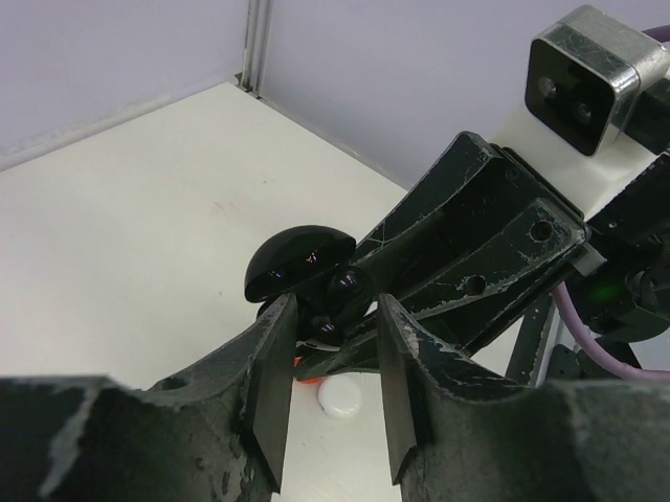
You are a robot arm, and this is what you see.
Q: What's the range from the camera to the point at 271,340 (inches)? A rough figure will do. Digits only.
A: 4
Q: What's the range from the camera to the point at 158,132 (inches)? A rough figure will do. Digits only.
A: 26
Q: I want to know how far the point at 620,80 is from the camera. Report lengths in inches. A rough figure will do. Digits only.
A: 5
Q: Work out how far the point at 563,19 is from the camera's viewpoint. Report lengths in inches. A rough figure will do. Digits only.
A: 6
Q: depth from camera for the point at 215,367
Report lengths in inches. A rough figure will do. Digits only.
A: 3
